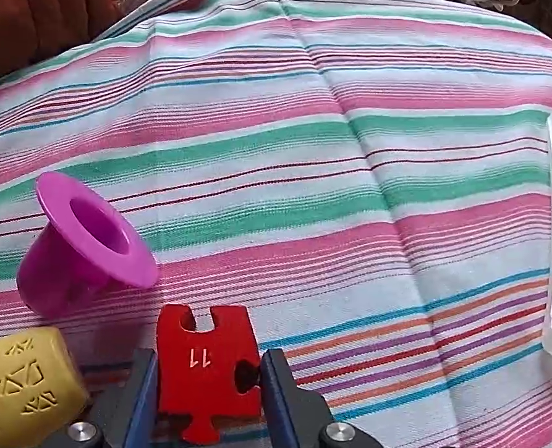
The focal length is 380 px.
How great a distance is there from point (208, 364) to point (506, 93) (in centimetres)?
25.6

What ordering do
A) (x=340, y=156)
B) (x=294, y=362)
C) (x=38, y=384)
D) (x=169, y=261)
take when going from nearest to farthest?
(x=38, y=384) < (x=294, y=362) < (x=169, y=261) < (x=340, y=156)

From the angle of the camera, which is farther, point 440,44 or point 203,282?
point 440,44

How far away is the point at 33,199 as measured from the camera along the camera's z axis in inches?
6.37

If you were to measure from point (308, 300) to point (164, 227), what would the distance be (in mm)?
67

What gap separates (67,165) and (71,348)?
9.8 cm

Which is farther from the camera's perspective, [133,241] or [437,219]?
[437,219]

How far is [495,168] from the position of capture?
0.586 ft

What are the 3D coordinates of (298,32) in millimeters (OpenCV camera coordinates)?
(20, -134, 243)

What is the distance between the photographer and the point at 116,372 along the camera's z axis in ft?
0.392

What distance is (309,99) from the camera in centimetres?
20.1

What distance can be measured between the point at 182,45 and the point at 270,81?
72 millimetres

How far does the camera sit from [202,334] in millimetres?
112

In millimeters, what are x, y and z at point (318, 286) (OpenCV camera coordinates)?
(16, 23, 142)

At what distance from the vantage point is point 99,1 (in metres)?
0.265

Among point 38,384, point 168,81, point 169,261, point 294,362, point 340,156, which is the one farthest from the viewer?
point 168,81

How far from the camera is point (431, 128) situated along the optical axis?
0.634ft

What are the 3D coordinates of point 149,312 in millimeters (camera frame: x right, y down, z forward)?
(-47, 33, 134)

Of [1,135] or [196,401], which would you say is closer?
[196,401]

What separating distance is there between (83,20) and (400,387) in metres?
0.339

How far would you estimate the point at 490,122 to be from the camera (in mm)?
201

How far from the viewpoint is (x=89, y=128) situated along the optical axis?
0.189 meters
